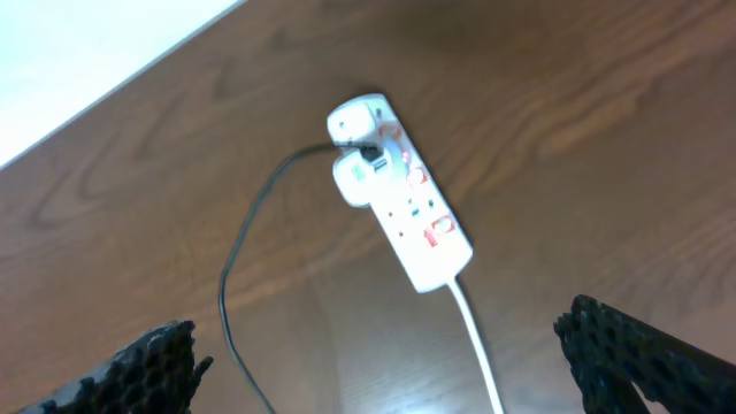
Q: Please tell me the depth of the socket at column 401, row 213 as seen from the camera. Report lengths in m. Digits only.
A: 0.372
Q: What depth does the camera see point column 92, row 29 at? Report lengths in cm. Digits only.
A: 42.3
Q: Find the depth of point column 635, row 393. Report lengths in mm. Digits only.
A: 78
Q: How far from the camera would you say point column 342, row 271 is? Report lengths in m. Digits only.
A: 0.405
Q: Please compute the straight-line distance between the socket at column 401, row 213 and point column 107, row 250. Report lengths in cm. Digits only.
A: 39.1
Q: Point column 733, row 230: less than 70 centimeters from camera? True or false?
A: true
